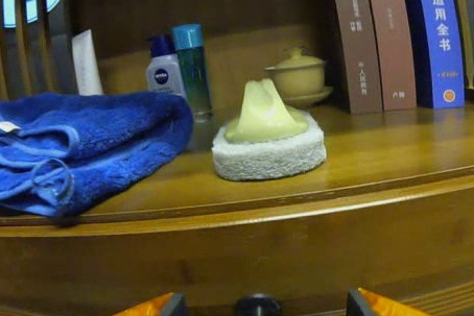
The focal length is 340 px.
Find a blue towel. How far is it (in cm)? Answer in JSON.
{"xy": [65, 146], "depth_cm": 19.5}
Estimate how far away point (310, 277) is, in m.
0.17
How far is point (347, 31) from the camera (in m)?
0.32
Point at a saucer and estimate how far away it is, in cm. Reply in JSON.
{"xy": [311, 99], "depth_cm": 40.2}
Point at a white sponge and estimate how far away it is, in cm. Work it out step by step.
Location: (283, 156)
Edges: (212, 160), (323, 138)
Size in the image = √((323 - 212)² + (160 - 138)²) = 113 px
Actual size ≈ 6.9 cm
Distance = focal length × actual size / size in the image = 340 × 6.9 / 113 = 20.8 cm
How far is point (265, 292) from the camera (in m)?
0.17
